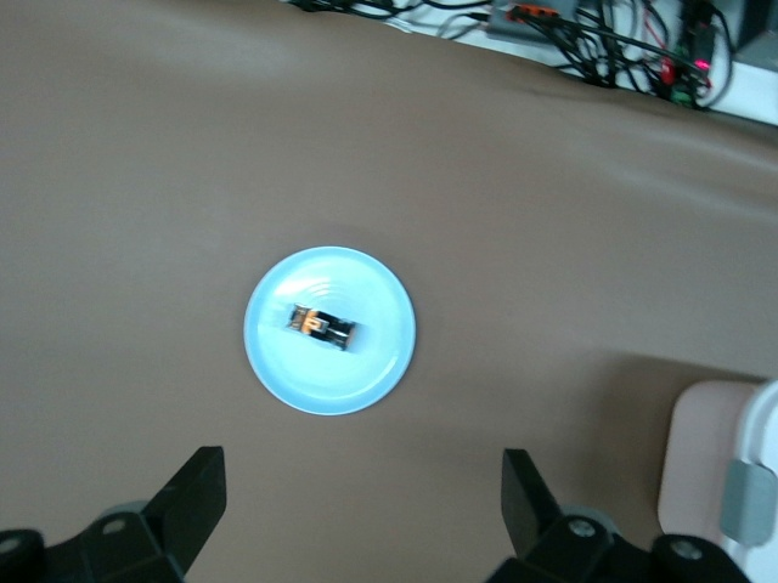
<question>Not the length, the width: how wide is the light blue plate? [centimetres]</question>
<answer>18.9 centimeters</answer>
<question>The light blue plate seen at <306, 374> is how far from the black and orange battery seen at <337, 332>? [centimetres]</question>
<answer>6.5 centimeters</answer>
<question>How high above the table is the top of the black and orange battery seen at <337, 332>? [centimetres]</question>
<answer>3.4 centimeters</answer>
